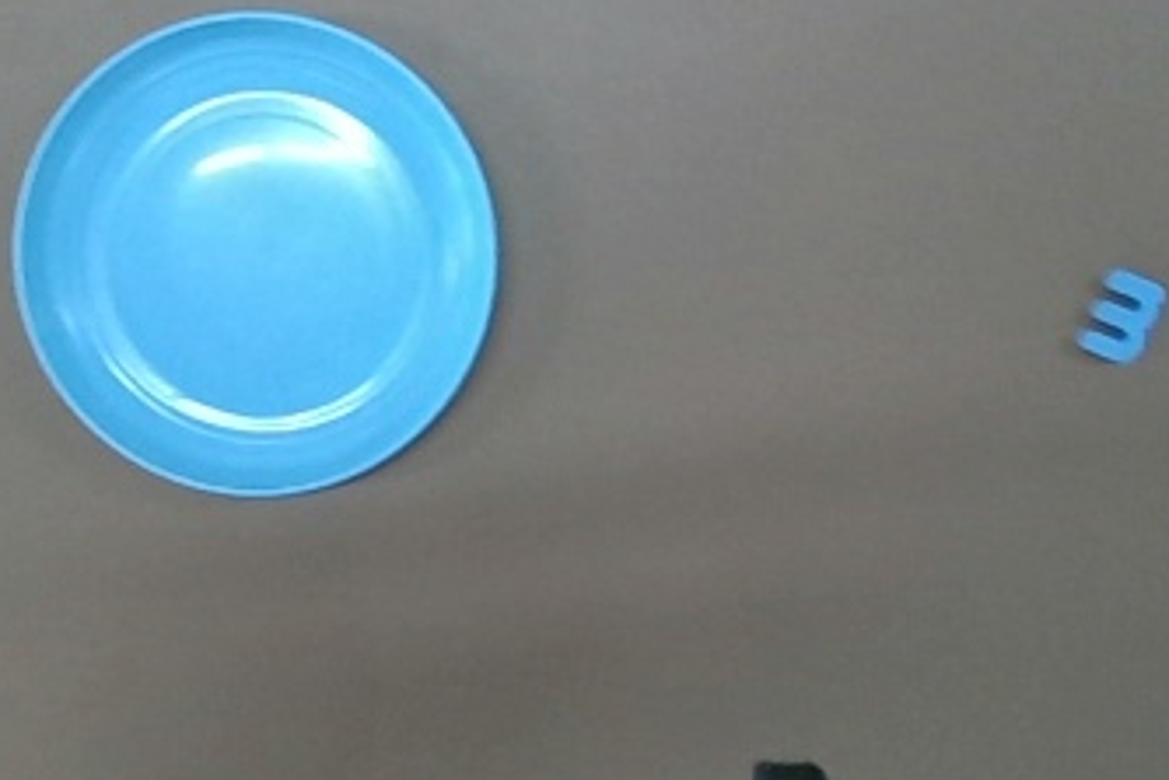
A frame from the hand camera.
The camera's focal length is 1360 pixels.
I need the width of the blue plate.
From the image, the width of the blue plate is estimated at 7.8 in.
camera to the blue plate distance pls
The estimated depth of the blue plate from the camera is 22.5 in.
